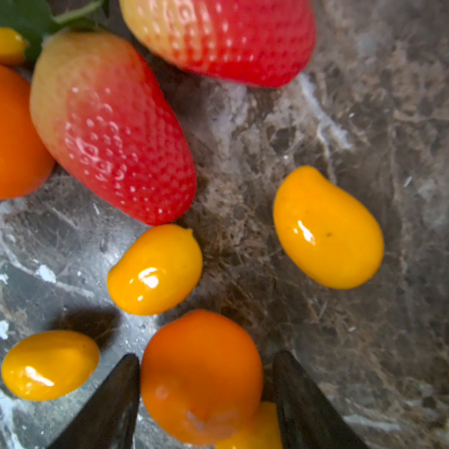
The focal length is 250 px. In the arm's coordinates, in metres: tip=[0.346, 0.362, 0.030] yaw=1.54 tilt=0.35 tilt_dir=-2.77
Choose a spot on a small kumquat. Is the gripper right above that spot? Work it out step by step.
Small kumquat: at (252, 427)
Going straight down, the gripper lands at: (204, 365)
Error right in the picture ≈ 0.019 m
Error up in the picture ≈ -0.016 m
Picture right, in the arm's axes = (cos(yaw), sin(yaw)) = (cos(1.54), sin(1.54)) = (0.031, 1.000)
Picture up, in the arm's axes = (-sin(yaw), cos(yaw)) = (-1.000, 0.031)
Move = error right × picture right + error up × picture up = 0.019 × (0.031, 1.000) + (-0.016) × (-1.000, 0.031) = (0.017, 0.019) m
New position = tip + move = (0.346, 0.362) + (0.017, 0.019) = (0.363, 0.381) m
Distance to move = √(0.017² + 0.019²) = 0.025 m
Lined up (within 0.02 m)? 0.025 ≥ 0.02, so no
